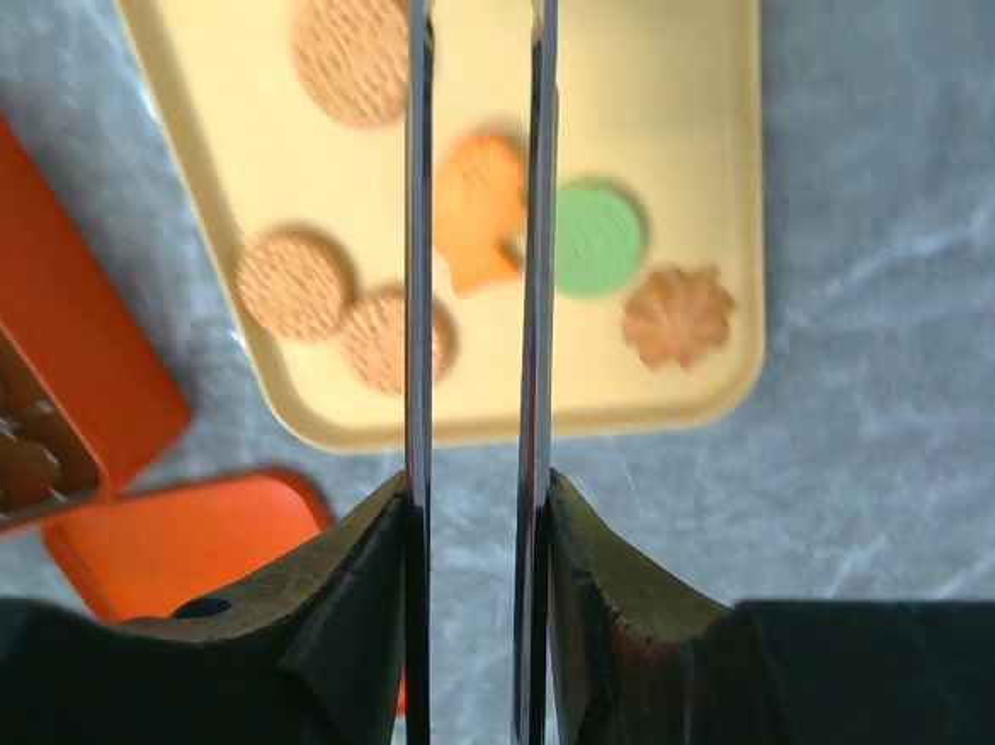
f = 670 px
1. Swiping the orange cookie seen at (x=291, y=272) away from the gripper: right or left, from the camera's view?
left
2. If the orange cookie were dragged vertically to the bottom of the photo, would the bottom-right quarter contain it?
no
